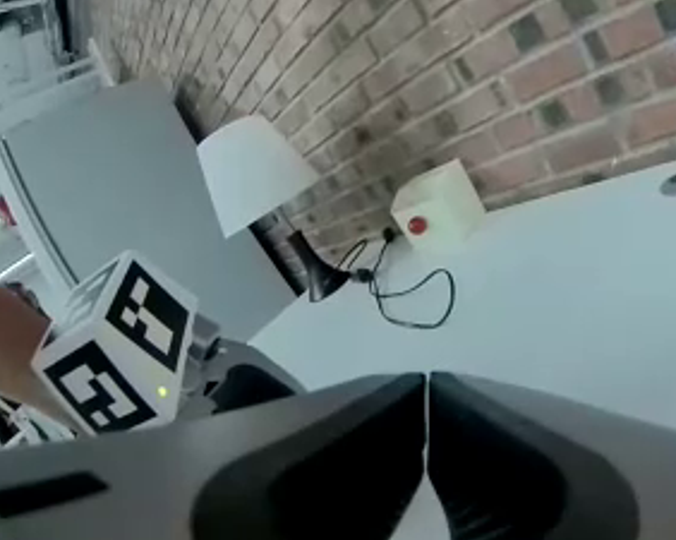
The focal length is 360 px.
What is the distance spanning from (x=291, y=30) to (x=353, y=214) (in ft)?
1.43

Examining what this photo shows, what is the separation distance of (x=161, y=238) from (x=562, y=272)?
1031 millimetres

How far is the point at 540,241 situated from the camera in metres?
0.39

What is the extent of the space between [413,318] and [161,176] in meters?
0.93

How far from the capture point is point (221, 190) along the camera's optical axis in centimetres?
64.6

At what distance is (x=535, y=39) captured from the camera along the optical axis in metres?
0.36

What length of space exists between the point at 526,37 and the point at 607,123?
0.16 m

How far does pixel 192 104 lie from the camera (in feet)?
3.73

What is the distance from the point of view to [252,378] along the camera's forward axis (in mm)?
295

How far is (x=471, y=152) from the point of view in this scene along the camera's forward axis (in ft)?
1.77

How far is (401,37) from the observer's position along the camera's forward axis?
0.49 metres

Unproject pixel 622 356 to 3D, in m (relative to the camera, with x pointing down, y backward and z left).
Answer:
(0.067, -0.197, -0.184)

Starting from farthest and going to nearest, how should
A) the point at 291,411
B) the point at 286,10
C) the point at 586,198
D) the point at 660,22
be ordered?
the point at 286,10, the point at 586,198, the point at 660,22, the point at 291,411

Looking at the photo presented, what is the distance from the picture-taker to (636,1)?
0.797 feet

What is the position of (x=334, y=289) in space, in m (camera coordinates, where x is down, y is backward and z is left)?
(0.038, -0.729, 0.008)

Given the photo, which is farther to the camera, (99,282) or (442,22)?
(442,22)

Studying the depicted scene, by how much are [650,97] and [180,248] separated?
3.750ft

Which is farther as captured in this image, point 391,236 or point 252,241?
point 252,241

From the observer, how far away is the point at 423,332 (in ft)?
1.31

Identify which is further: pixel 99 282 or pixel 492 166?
pixel 492 166

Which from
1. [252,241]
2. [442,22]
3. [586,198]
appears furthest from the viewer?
[252,241]

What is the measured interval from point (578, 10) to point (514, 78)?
12.9cm

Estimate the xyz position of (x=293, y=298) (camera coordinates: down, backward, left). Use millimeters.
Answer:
(96, -1245, 147)
